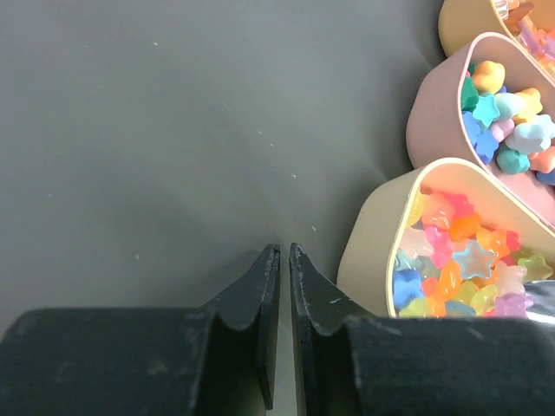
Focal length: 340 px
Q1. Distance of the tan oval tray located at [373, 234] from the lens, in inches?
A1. That's 6 inches.

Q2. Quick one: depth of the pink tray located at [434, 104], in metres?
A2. Maybe 0.18 metres.

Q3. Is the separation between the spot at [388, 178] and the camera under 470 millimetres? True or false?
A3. true

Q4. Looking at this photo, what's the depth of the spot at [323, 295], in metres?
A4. Maybe 0.09 metres.

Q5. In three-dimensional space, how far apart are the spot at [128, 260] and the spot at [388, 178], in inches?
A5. Estimated: 6 inches.

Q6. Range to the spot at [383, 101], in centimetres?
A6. 21 centimetres from the camera.

